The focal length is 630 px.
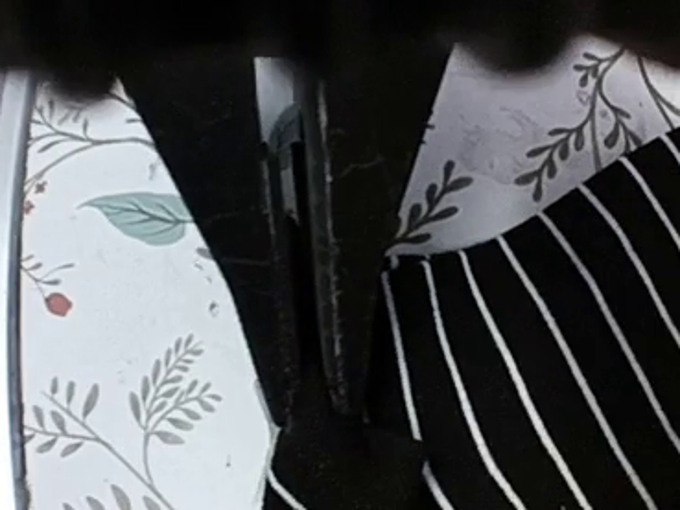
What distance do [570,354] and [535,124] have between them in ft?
0.202

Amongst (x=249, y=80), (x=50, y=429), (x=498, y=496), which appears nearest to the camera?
(x=249, y=80)

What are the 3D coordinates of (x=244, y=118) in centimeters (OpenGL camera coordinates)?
(-1.3, 1.9, -8.5)

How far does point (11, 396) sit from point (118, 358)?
0.032 meters

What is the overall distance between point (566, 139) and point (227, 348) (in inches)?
3.85

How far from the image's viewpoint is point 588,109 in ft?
0.502

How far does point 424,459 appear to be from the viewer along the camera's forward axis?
0.378 ft

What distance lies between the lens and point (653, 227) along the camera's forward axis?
0.428ft

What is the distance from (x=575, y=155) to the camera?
0.148 m

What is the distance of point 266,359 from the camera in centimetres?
10.7

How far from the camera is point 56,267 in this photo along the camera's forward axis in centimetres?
15.5

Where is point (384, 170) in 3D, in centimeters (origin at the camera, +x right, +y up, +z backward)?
(0.7, 1.3, -9.3)

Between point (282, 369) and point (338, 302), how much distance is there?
16 mm

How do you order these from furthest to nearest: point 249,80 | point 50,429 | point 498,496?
point 50,429 → point 498,496 → point 249,80

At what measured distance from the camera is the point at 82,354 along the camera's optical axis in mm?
144

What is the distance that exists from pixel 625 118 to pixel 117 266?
0.137 metres

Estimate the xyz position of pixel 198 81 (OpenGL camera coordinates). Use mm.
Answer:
(-19, 23, -81)

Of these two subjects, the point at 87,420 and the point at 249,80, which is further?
the point at 87,420

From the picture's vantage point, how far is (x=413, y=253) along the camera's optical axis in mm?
143

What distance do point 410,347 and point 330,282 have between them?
1.46 inches

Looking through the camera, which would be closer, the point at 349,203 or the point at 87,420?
the point at 349,203

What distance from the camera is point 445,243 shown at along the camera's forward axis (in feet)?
0.470
